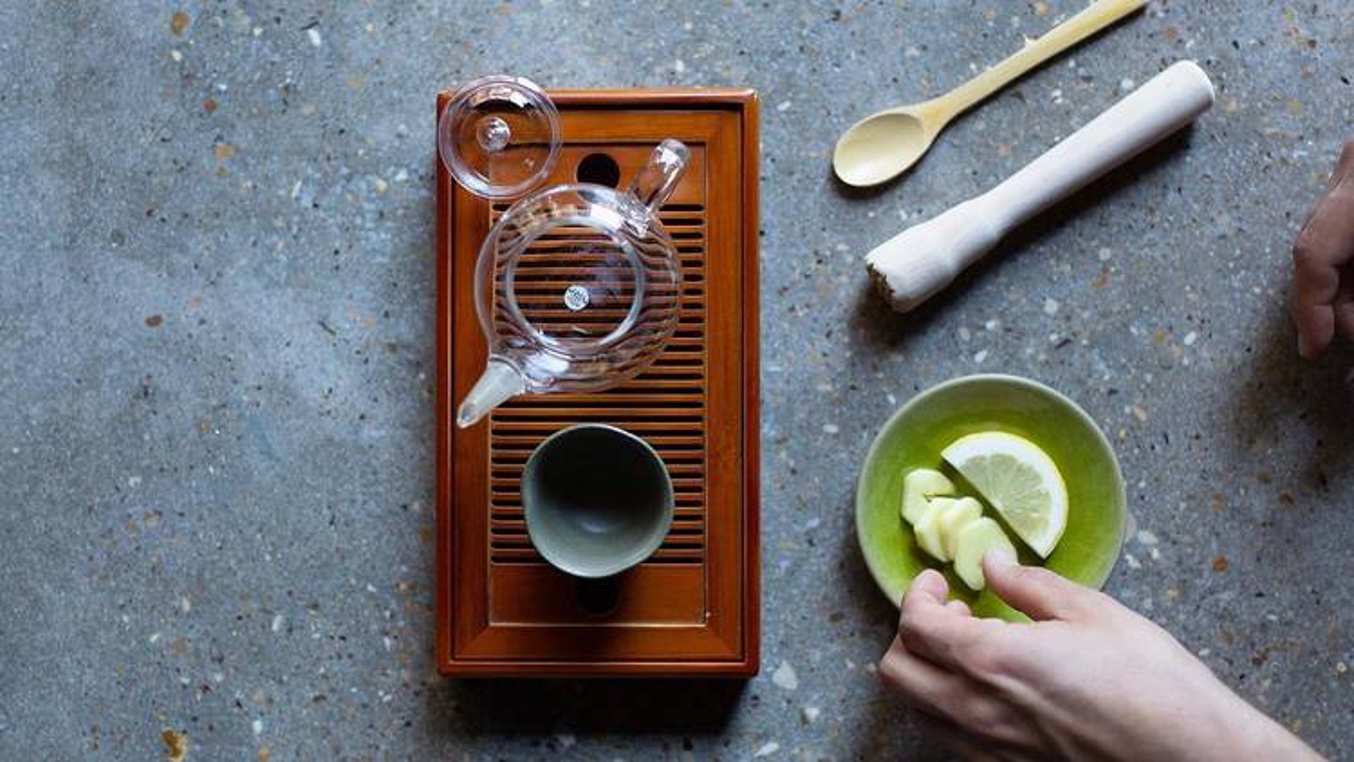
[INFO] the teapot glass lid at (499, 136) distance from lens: 0.906 m.
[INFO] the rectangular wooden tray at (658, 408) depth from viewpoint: 0.904 m.
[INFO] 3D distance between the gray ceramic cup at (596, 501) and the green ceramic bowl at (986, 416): 0.182 m.
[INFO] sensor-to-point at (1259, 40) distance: 0.943 m.
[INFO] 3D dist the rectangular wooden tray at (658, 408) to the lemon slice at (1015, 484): 0.165 m.
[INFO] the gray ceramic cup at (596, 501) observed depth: 0.894 m.
